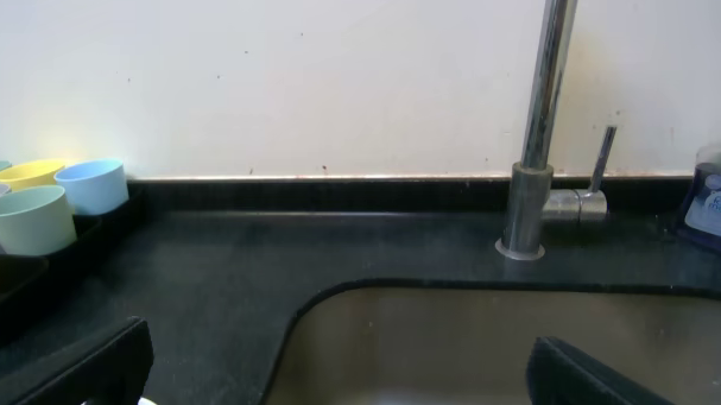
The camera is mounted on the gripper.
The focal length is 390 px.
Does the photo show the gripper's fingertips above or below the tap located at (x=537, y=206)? below
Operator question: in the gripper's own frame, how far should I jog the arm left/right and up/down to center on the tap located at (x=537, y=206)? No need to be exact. right: 0.18 m and down: 0.09 m
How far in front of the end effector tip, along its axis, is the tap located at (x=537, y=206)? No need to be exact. 0.26 m
